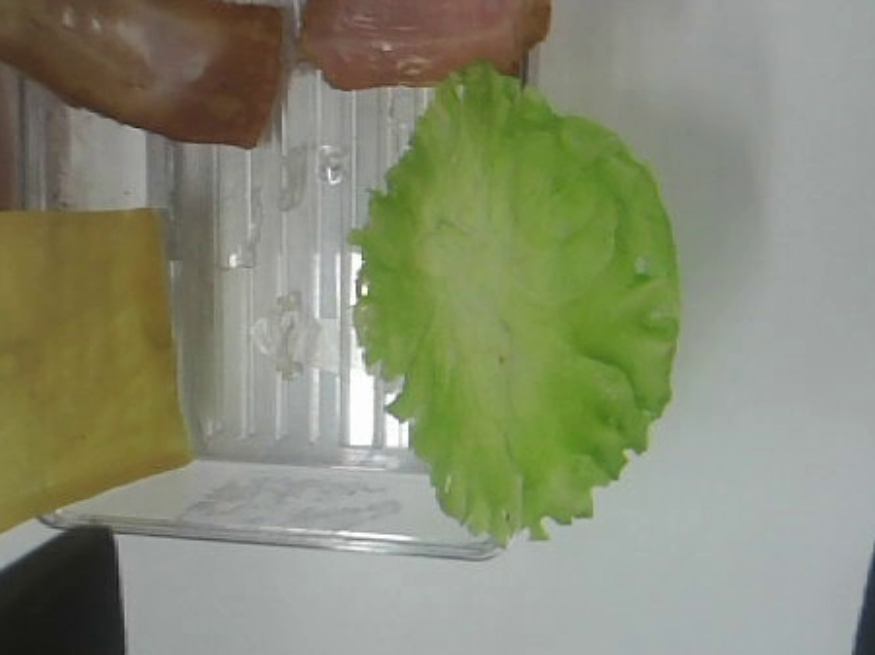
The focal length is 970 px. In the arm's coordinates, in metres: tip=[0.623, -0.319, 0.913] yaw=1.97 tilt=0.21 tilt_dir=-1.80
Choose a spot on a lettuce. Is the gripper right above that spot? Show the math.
Lettuce: pixel (524, 298)
Going straight down, the gripper lands at: (561, 376)
Offset right in the picture ~ -0.010 m
Offset up in the picture ~ 0.016 m
Picture right, in the arm's axes = (cos(yaw), sin(yaw)) = (cos(1.97), sin(1.97)) = (-0.389, 0.921)
Picture up, in the arm's axes = (-sin(yaw), cos(yaw)) = (-0.921, -0.389)
Move = offset right * picture right + offset up * picture up = -0.010 * (-0.389, 0.921) + 0.016 * (-0.921, -0.389) = (-0.011, -0.015) m
Target = tip + move = (0.623, -0.319) + (-0.011, -0.015) = (0.612, -0.334) m
Distance to move = sqrt((-0.011)**2 + (-0.015)**2) = 0.019 m
Lined up (within 0.02 m)? 0.019 < 0.02, so yes
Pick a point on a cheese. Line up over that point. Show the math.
Cheese: pixel (49, 366)
Going straight down, the gripper lands at: (561, 376)
Offset right in the picture ~ -0.133 m
Offset up in the picture ~ -0.007 m
Picture right, in the arm's axes = (cos(yaw), sin(yaw)) = (cos(1.97), sin(1.97)) = (-0.389, 0.921)
Picture up, in the arm's axes = (-sin(yaw), cos(yaw)) = (-0.921, -0.389)
Move = offset right * picture right + offset up * picture up = -0.133 * (-0.389, 0.921) + (-0.007) * (-0.921, -0.389) = (0.058, -0.120) m
Target = tip + move = (0.623, -0.319) + (0.058, -0.120) = (0.681, -0.439) m
Distance to move = sqrt(0.058**2 + (-0.120)**2) = 0.133 m
Already lined up (within 0.02 m)? 0.133 >= 0.02, so no
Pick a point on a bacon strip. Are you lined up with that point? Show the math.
Bacon strip: pixel (88, 26)
Going straight down, the gripper lands at: (561, 376)
Offset right in the picture ~ -0.133 m
Offset up in the picture ~ 0.079 m
Picture right, in the arm's axes = (cos(yaw), sin(yaw)) = (cos(1.97), sin(1.97)) = (-0.389, 0.921)
Picture up, in the arm's axes = (-sin(yaw), cos(yaw)) = (-0.921, -0.389)
Move = offset right * picture right + offset up * picture up = -0.133 * (-0.389, 0.921) + 0.079 * (-0.921, -0.389) = (-0.021, -0.153) m
Target = tip + move = (0.623, -0.319) + (-0.021, -0.153) = (0.602, -0.472) m
Distance to move = sqrt((-0.021)**2 + (-0.153)**2) = 0.154 m
Lined up (within 0.02 m)? 0.154 >= 0.02, so no
